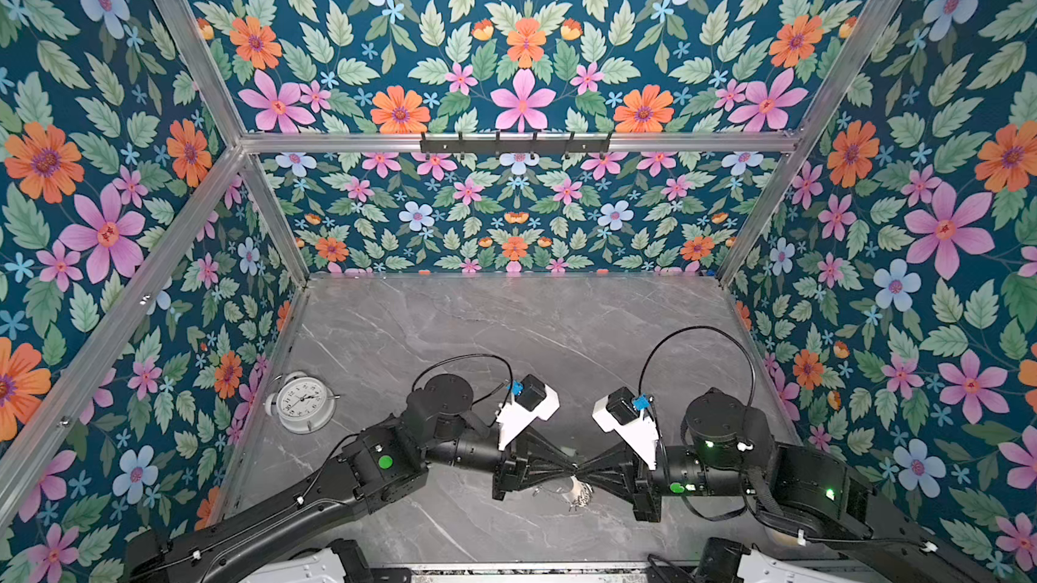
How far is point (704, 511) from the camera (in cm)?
83.9
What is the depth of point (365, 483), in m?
0.479
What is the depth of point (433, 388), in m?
0.503
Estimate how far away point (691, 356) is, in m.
1.066
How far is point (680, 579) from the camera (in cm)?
76.0
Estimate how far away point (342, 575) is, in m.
0.632
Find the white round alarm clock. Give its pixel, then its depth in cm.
(302, 403), 94.2 cm
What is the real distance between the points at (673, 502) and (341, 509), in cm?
65.5
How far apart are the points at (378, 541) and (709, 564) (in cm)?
55.7
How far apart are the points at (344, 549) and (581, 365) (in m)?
0.634
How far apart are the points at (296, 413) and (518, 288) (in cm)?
62.3
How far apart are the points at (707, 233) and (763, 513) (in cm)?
88.5
